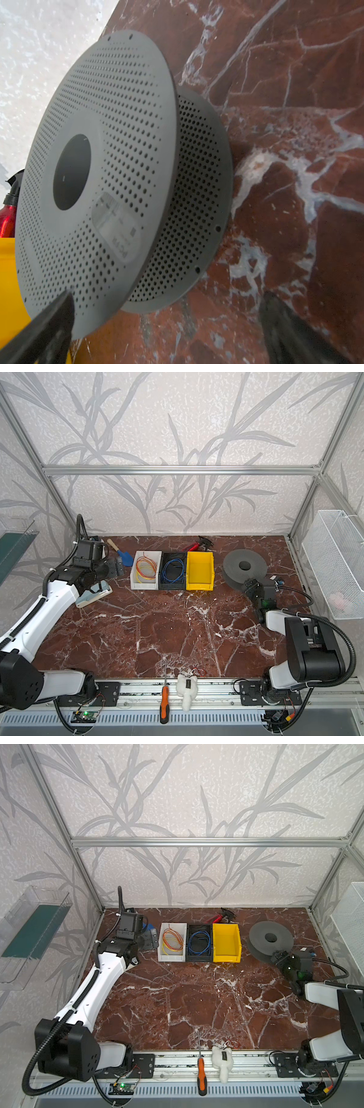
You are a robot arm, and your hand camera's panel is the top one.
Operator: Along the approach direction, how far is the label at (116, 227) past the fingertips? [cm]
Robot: 2.2 cm
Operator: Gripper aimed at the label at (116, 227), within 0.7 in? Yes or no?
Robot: no
